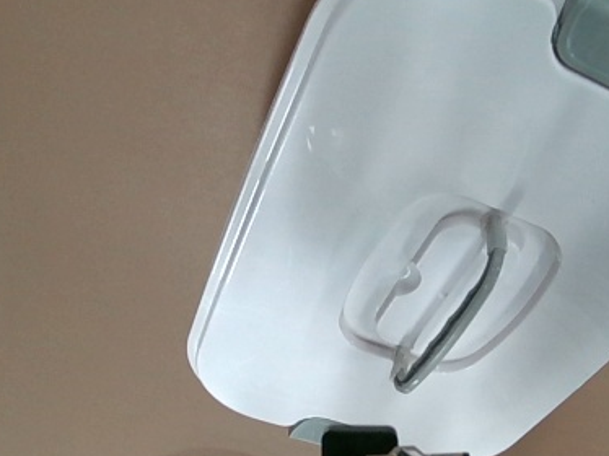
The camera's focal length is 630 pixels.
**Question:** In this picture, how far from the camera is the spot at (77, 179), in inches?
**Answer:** About 20.3 inches.

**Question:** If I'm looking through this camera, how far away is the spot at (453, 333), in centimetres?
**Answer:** About 30.3 centimetres.

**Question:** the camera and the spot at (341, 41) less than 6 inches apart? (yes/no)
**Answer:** No.

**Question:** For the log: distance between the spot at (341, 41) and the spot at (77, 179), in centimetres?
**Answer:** About 32.4 centimetres.

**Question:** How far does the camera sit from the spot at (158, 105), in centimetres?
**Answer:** About 46.4 centimetres.

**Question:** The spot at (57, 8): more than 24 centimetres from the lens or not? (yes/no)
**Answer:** Yes.

